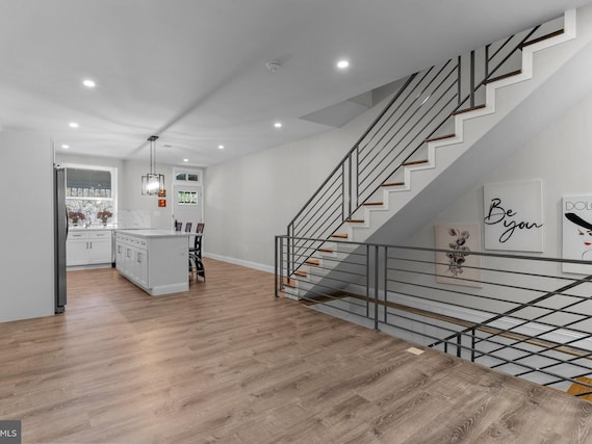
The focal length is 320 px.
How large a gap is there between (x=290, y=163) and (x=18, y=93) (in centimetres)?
445

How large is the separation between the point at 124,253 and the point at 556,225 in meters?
6.54

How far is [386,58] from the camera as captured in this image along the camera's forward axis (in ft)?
10.8

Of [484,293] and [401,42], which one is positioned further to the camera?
[484,293]

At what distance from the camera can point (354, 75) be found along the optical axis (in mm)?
3659

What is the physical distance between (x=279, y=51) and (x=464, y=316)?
12.9ft

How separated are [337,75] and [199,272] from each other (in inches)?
169

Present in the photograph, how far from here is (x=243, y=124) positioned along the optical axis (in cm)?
539

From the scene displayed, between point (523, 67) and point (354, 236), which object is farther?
point (354, 236)

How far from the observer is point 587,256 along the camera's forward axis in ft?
10.9

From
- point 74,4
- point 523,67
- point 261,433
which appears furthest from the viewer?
point 523,67

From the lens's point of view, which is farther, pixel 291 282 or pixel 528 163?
pixel 291 282

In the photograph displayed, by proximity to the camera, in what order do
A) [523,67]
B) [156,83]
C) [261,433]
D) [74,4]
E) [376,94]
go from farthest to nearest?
[376,94] > [156,83] > [523,67] > [74,4] > [261,433]

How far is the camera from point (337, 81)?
3.81 meters

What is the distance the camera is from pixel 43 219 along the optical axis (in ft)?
12.2

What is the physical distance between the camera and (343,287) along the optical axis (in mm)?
5641

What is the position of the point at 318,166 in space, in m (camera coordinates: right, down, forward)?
(0.42, -1.05, 6.10)

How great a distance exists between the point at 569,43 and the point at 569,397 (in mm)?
2617

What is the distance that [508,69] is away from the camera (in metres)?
3.82

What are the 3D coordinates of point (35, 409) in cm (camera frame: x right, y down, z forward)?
(-164, 118, 193)

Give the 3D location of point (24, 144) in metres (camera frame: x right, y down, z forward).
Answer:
(-3.19, -0.91, 3.60)

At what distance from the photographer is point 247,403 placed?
2.06 meters

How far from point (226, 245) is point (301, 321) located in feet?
17.7
